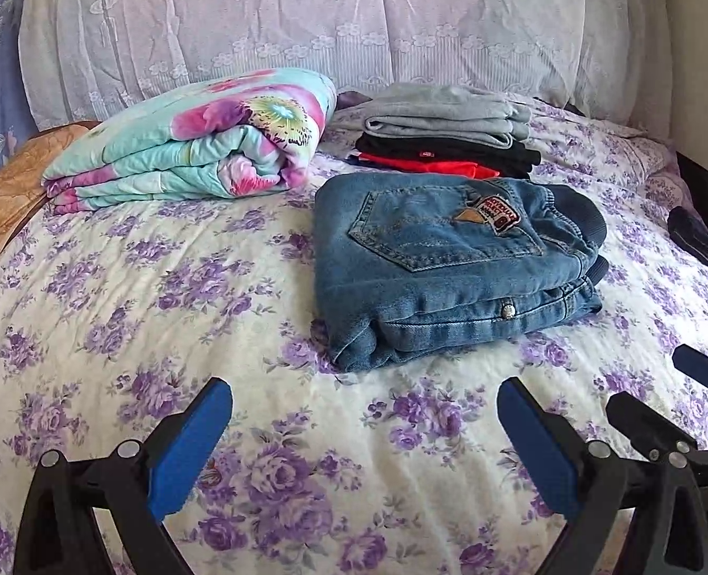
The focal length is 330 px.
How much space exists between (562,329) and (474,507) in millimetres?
164

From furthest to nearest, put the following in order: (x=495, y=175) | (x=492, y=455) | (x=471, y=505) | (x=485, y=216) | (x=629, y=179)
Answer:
(x=629, y=179), (x=495, y=175), (x=485, y=216), (x=492, y=455), (x=471, y=505)

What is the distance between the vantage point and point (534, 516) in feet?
0.37

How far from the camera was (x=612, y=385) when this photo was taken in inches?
6.74

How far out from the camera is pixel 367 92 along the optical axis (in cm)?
64.4

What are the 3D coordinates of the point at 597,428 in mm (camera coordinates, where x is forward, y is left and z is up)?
(148, -153, -88)

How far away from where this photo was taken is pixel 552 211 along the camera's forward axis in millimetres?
237

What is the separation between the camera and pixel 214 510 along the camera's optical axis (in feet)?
0.35

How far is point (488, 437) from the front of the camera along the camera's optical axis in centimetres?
15.3

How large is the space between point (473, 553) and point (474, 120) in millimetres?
493

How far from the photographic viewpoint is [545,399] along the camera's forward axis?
0.17m

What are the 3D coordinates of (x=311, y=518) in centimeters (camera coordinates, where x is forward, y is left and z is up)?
(11.0, 1.8, -9.6)

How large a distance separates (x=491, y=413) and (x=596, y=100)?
870 millimetres

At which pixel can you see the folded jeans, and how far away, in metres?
[451, 262], 0.194 metres

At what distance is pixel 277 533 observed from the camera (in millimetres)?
102

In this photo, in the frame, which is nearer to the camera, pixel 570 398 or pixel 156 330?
pixel 570 398

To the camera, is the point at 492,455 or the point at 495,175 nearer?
the point at 492,455

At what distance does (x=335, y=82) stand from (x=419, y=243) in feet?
1.99
